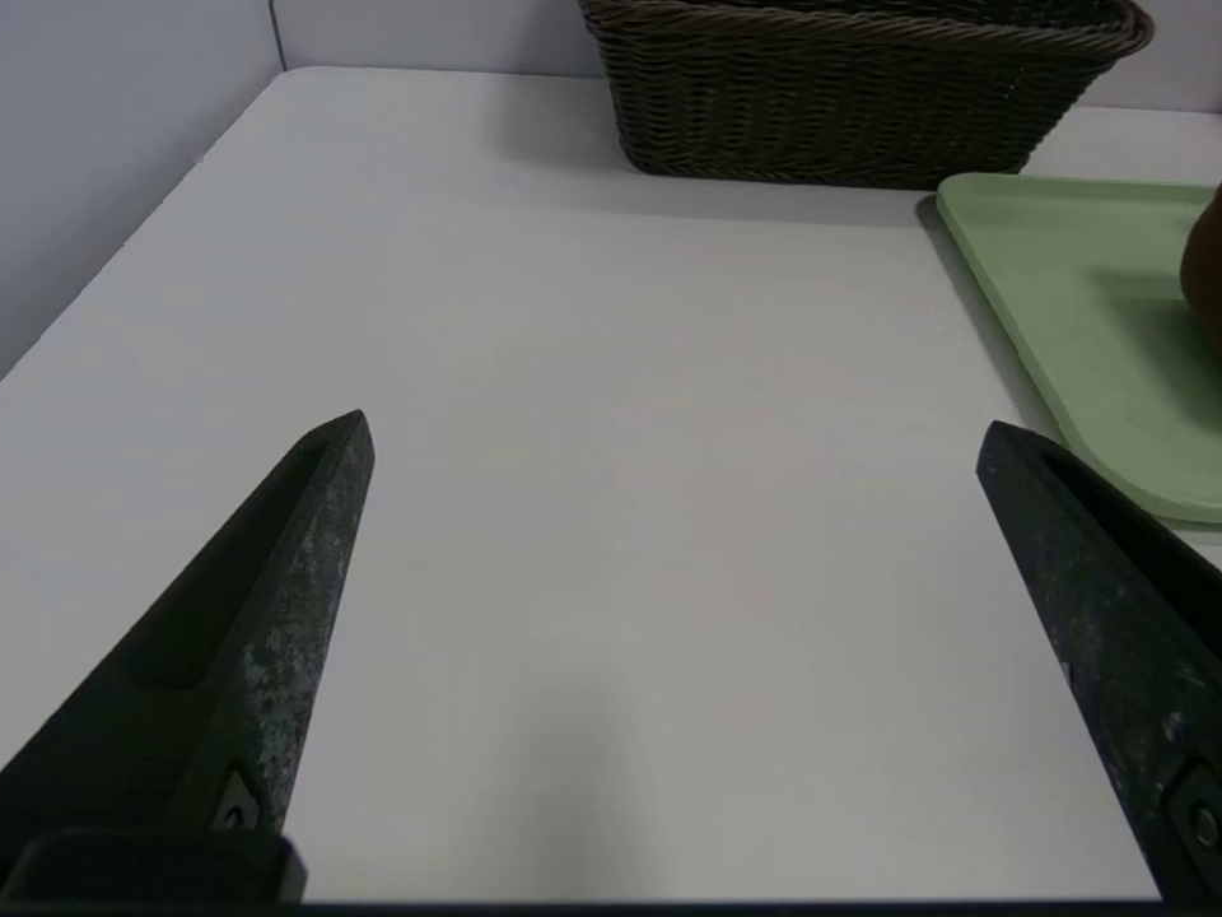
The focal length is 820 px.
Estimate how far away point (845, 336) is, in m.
0.370
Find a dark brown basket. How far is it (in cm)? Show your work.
Location: (880, 93)
Edge pixels: (612, 94), (1081, 94)
Apparent size = 1081 - 612 = 469 px
Actual size: about 24.6 cm
Distance from the camera = focal length * actual size / apparent size = 820 * 24.6 / 469 = 43.0 cm
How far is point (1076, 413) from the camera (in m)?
0.333
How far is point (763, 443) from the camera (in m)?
0.315
